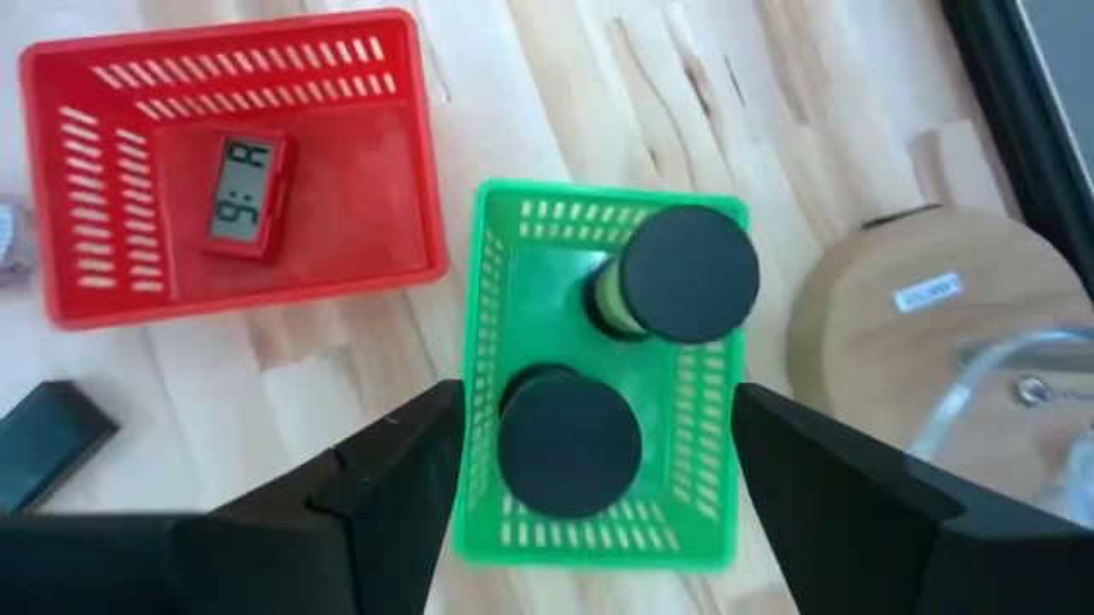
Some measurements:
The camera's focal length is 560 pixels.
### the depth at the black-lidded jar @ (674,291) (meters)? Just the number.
0.183

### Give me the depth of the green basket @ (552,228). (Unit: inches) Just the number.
10.1

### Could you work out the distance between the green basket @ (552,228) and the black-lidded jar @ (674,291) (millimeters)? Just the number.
88

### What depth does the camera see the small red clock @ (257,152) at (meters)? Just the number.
0.259

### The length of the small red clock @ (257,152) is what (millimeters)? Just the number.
60

